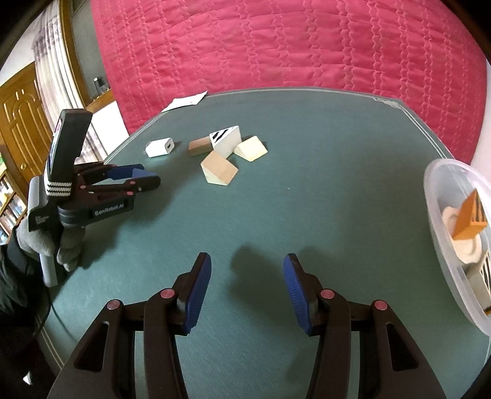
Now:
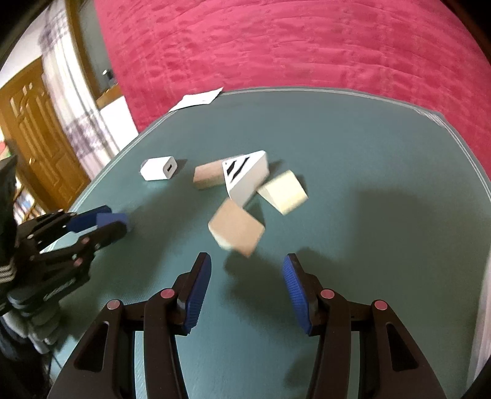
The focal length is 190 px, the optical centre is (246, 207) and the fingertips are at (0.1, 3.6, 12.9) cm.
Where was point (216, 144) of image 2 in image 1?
[203, 130]
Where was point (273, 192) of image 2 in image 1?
[243, 148]
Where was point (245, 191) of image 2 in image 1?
[225, 150]
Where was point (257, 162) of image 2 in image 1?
[233, 131]
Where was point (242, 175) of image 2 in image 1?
[223, 138]
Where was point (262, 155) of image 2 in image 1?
[236, 127]
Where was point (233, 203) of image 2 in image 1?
[217, 153]
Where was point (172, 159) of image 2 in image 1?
[170, 139]
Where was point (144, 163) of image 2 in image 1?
[148, 144]
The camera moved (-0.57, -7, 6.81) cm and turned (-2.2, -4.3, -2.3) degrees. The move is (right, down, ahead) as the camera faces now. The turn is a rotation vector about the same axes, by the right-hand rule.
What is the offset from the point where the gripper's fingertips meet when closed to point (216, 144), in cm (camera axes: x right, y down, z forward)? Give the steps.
In image 1: (203, 130)
Lens distortion: too large to triangulate
Estimated depth ≈ 26.7 cm
Right of the camera ≈ -4.4 cm
Down from the camera ≈ -9.4 cm
Offset = (right, down, depth) - fingertips = (-4.4, -9.4, 26.7) - (0.1, 3.6, 12.9) = (-4.5, -13.0, 13.8) cm
Would closing now pinch that exact spot? no
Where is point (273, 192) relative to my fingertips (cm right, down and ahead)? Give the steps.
In image 1: (243, 148)
Lens distortion: small
Corrected for the turn = (243, 148) rotated by (2.2, 4.3, 2.3) degrees = (260, 140)
Shift in y = 140 - 192 = -52 px
Pixels from centre = 140 - 207 = -67 px
Depth = (focal length · move down - pixels from centre · move ahead) / shift = (190 · (-7) - (-67) · 6.81) / (-52) = (-1330 - (-456.27)) / (-52) = -873.73 / (-52) = 16.8 cm
Right of the camera = (x - centre x) · depth / focal length = (273 - 246) · 16.8 / 190 = 2.4 cm
Down from the camera = (y - centre y) · depth / focal length = (192 - 207) · 16.8 / 190 = -1.3 cm
Offset = (right, down, depth) - fingertips = (2.4, -1.3, 16.8) - (0.1, 3.6, 12.9) = (2.3, -4.9, 3.9) cm
Would closing now pinch that exact spot? no
